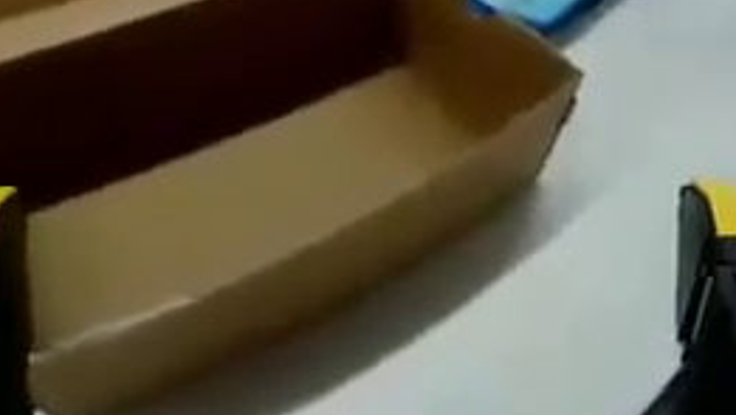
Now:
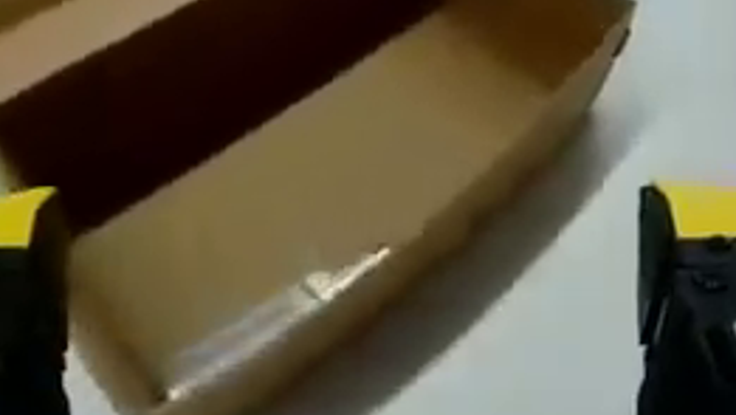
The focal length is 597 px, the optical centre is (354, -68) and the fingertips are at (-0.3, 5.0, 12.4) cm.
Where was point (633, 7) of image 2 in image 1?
[579, 77]
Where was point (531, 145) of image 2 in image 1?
[453, 191]
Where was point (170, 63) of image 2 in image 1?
[123, 71]
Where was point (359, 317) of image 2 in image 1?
[253, 327]
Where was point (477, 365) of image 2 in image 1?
[384, 395]
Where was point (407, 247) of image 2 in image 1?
[299, 257]
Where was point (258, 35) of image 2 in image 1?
[211, 59]
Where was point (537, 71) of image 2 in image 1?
[475, 127]
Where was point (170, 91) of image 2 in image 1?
[122, 98]
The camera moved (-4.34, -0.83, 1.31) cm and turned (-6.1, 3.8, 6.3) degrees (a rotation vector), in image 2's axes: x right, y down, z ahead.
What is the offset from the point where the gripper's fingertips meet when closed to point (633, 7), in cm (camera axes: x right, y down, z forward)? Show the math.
Same point in image 1: (579, 77)
Lens distortion: too large to triangulate
Depth by eye ≈ 28.1 cm
Right of the camera ≈ 14.3 cm
Down from the camera ≈ 3.8 cm
Offset = (right, down, depth) - fingertips = (14.3, 3.8, 28.1) - (-0.3, 5.0, 12.4) = (14.6, -1.2, 15.7) cm
Between the fingers? no
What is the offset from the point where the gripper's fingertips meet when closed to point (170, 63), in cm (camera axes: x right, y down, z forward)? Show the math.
Same point in image 1: (123, 71)
Lens distortion: too large to triangulate
Depth by eye ≈ 28.2 cm
Right of the camera ≈ -9.2 cm
Down from the camera ≈ 6.5 cm
Offset = (right, down, depth) - fingertips = (-9.2, 6.5, 28.2) - (-0.3, 5.0, 12.4) = (-8.9, 1.5, 15.8) cm
Between the fingers? no
